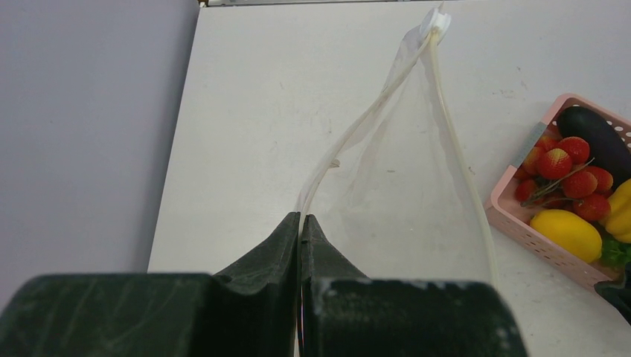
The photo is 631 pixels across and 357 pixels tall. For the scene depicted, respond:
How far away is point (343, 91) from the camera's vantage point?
0.59 meters

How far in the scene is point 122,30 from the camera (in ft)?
1.62

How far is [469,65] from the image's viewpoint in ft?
1.88

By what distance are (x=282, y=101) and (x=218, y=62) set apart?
16.2 cm

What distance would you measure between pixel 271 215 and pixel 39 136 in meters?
0.32

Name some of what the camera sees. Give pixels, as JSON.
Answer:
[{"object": "clear floppy plastic bag", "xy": [409, 201]}]

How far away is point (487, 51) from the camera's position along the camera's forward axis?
0.58 meters

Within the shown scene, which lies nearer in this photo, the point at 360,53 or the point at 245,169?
the point at 245,169

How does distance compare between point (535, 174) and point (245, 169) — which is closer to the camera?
point (535, 174)

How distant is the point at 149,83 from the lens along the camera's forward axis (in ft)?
1.85

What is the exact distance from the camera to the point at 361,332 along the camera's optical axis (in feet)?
0.10

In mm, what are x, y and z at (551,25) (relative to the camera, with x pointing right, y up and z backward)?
(433, 285, -578)

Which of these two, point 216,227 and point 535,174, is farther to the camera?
point 216,227

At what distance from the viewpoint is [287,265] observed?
0.09 meters

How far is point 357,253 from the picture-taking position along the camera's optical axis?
0.44 meters

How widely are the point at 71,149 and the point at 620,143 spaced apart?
0.73m

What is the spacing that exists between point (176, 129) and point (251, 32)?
247 mm

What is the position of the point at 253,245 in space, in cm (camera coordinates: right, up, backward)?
(-9.8, -10.2, -52.2)
